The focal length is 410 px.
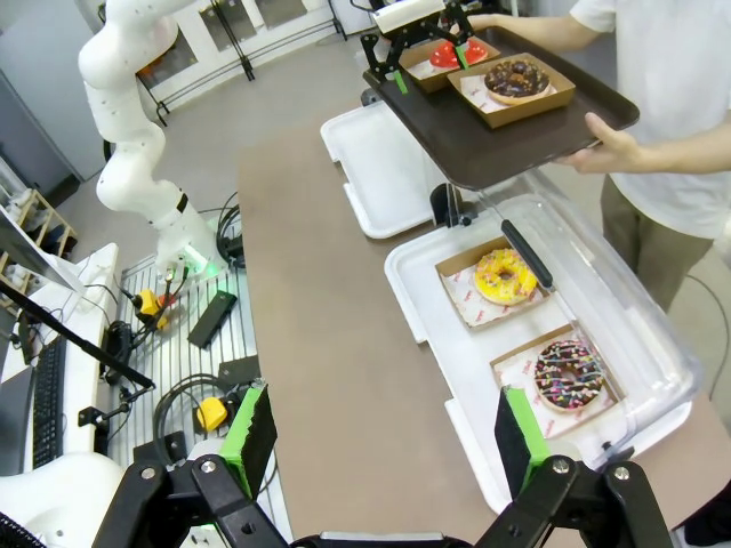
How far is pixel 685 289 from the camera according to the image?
4.423ft

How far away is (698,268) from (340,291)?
64.28 inches

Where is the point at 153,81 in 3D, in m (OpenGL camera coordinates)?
(-2.108, 1.995, -3.382)

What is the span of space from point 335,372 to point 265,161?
0.64m

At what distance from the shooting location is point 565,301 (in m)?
0.55

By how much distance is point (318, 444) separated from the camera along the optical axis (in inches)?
21.76

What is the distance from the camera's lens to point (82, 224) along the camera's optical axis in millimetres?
3045

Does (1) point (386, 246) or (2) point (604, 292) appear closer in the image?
(2) point (604, 292)

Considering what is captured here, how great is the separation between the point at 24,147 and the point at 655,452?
472.3cm

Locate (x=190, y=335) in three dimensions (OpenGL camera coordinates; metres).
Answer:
(-0.418, -0.124, -0.917)

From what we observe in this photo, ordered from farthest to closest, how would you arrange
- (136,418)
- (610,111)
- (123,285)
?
(123,285)
(136,418)
(610,111)

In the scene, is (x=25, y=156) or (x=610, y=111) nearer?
(x=610, y=111)

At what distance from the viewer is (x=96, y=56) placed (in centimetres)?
55.4

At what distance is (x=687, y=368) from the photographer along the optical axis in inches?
15.85

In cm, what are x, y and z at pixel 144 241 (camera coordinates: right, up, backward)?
(-148.3, 27.7, -248.6)

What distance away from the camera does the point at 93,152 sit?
3.29 meters

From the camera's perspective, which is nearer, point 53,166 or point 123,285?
point 123,285

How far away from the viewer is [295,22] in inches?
134.28

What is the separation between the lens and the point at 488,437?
479 mm

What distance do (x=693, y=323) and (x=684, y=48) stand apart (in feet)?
4.23

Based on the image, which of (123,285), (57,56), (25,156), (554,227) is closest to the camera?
(554,227)

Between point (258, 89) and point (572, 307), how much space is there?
3.49 metres

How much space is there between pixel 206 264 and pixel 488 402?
808 mm
